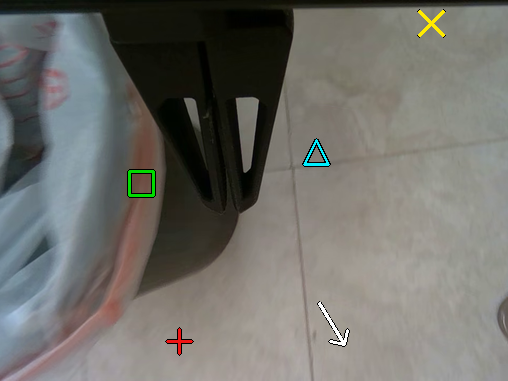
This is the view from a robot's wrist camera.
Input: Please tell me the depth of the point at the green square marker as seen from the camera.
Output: 6.7 in
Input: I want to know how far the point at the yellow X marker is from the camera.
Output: 15.5 in
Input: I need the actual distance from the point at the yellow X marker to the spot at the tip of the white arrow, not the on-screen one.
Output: 15.1 in
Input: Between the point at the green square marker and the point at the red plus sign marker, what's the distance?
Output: 13.2 in
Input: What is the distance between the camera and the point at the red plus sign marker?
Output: 17.3 in
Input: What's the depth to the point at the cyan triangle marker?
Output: 16.4 in
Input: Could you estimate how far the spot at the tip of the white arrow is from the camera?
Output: 15.1 in
